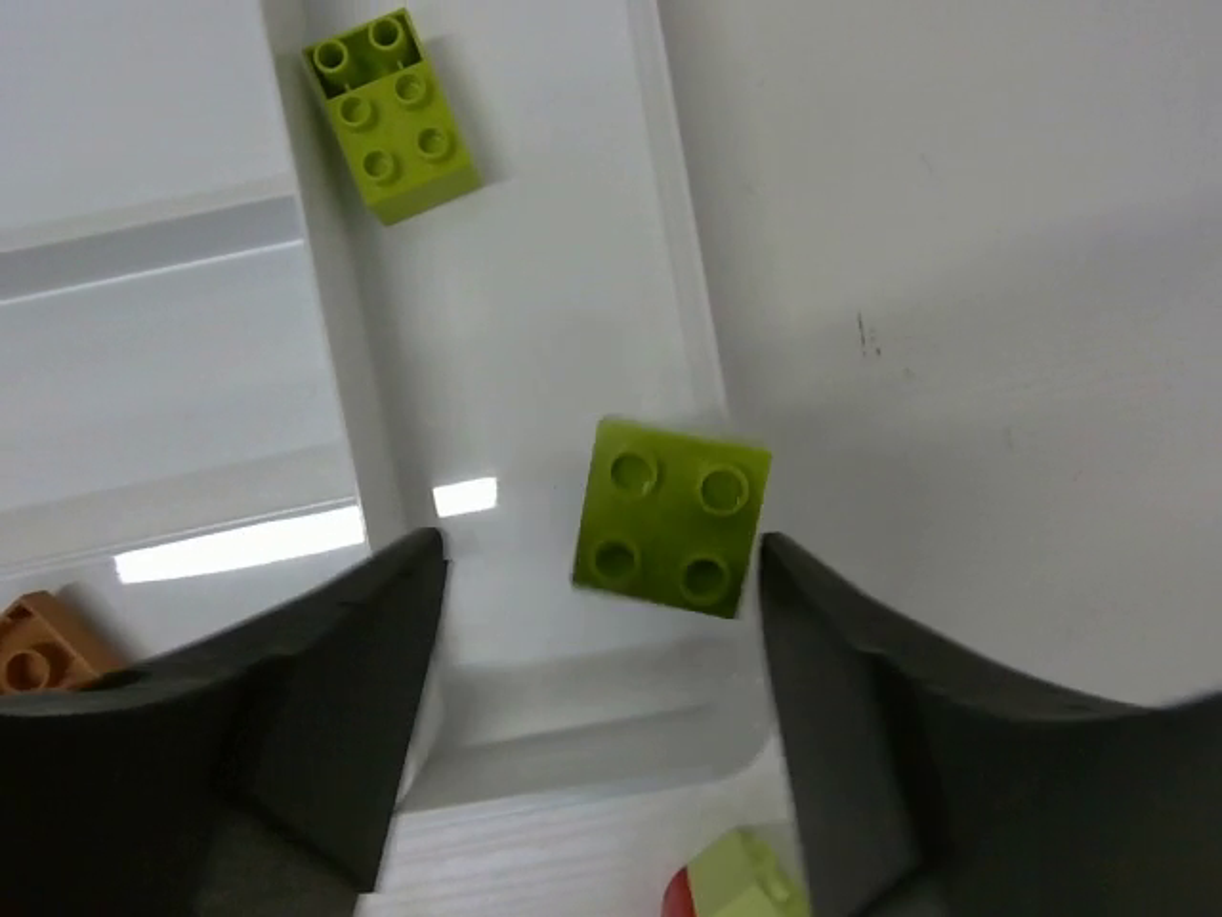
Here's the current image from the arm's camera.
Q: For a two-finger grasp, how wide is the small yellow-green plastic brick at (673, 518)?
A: Somewhere near 1.2 inches.
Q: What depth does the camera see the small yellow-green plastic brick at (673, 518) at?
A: That's 5.2 inches.
